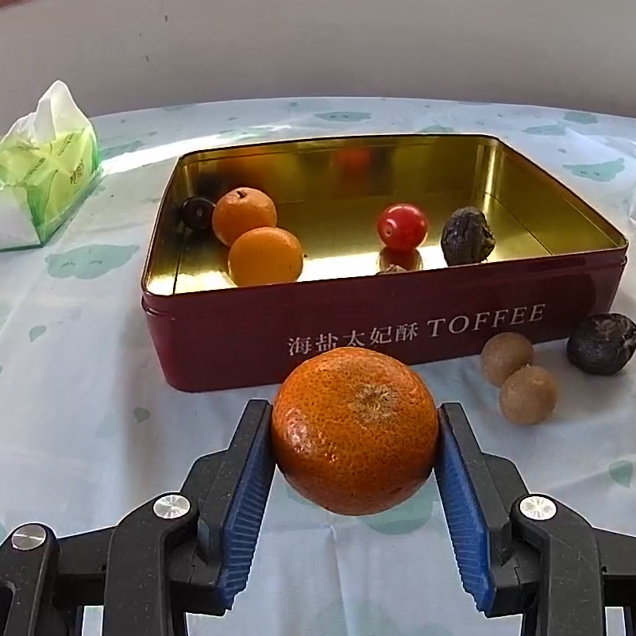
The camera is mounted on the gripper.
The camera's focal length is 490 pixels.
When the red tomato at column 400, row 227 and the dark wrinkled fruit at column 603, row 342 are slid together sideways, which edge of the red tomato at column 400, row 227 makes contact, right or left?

right

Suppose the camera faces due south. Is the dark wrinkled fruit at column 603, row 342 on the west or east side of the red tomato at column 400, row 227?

west

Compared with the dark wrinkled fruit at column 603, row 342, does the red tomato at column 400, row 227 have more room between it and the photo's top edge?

no

